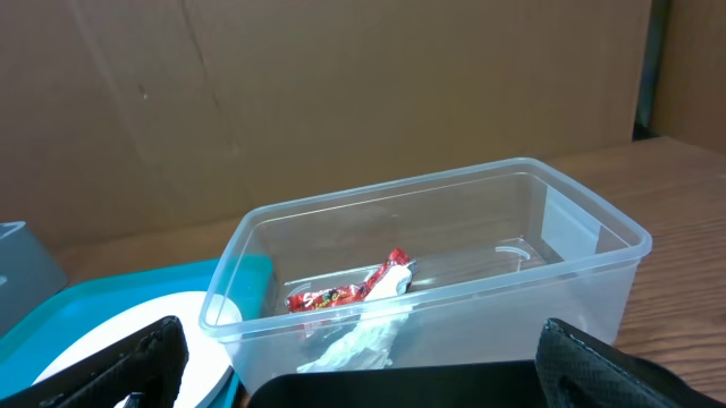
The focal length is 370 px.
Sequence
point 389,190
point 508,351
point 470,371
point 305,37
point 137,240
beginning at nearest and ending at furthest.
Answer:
point 470,371 → point 508,351 → point 389,190 → point 305,37 → point 137,240

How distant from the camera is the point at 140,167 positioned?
1.935 ft

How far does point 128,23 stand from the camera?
499 millimetres

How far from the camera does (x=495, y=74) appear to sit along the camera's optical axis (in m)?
0.56

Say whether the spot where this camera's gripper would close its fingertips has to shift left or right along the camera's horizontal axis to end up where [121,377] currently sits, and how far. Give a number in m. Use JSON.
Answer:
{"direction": "left", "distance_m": 0.046}

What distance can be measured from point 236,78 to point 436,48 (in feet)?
0.97

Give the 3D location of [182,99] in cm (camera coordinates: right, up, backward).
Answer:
(-26.6, 15.5, -54.8)

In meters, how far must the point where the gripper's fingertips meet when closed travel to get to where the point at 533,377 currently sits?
0.20

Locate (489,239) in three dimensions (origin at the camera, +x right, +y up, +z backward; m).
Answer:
(0.150, -0.043, -0.424)

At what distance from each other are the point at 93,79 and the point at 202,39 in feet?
0.57

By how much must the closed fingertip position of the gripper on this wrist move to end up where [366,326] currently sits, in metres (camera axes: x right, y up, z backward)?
(0.005, -0.048, -0.150)

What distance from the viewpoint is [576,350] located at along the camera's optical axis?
0.08m

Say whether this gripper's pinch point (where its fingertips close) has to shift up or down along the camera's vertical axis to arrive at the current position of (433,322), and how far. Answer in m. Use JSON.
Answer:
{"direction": "down", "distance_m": 0.046}

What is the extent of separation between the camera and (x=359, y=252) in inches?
16.62

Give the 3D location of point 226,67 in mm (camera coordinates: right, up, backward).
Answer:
(-194, 196, -532)

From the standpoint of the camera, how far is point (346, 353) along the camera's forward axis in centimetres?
25.5

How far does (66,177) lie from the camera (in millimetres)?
591

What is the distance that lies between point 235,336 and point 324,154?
397mm

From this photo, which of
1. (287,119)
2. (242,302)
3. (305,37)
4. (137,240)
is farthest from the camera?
(137,240)

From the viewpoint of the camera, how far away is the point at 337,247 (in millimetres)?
418

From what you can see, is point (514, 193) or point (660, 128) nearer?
point (514, 193)

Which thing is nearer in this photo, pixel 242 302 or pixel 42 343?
pixel 242 302

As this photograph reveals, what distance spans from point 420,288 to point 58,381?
345mm

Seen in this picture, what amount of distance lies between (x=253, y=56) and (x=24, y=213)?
0.48 m

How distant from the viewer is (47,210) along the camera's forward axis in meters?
0.61

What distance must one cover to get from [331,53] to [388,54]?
8.3cm

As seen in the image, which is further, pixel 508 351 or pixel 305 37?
pixel 305 37
